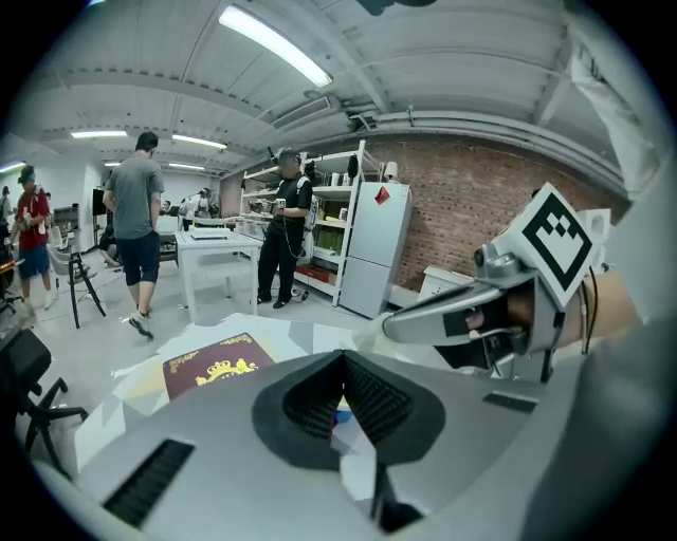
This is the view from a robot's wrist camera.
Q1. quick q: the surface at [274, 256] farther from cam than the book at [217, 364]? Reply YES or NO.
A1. YES

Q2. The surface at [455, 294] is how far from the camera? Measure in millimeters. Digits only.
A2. 144

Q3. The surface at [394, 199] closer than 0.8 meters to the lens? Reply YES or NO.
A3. NO

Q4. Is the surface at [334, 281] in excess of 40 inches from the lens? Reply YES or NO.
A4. YES

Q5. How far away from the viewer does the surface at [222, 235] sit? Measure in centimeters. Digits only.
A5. 100.8

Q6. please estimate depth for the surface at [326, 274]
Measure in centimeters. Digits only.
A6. 225.4

